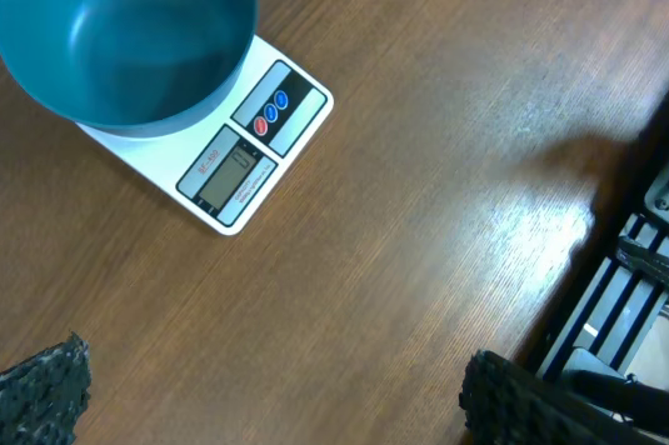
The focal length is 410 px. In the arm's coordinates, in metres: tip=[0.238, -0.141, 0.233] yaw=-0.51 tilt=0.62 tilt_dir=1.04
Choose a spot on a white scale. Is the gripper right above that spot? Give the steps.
White scale: pixel (216, 164)
Spot straight below the gripper: (275, 314)
Gap right in the image ≈ -0.050 m
Gap up in the image ≈ 0.120 m
Image right, in the arm's axes = (cos(yaw), sin(yaw)) = (cos(-0.51), sin(-0.51)) = (0.873, -0.488)
Image up, in the arm's axes = (-sin(yaw), cos(yaw)) = (0.488, 0.873)
Move = gap right · image right + gap up · image up = -0.050 · (0.873, -0.488) + 0.120 · (0.488, 0.873) = (0.015, 0.129) m
Goal = tip + move = (0.238, -0.141) + (0.015, 0.129) = (0.253, -0.012) m
Distance to move = √(0.015² + 0.129²) = 0.130 m
Lined up (within 0.02 m)? 0.130 ≥ 0.02, so no
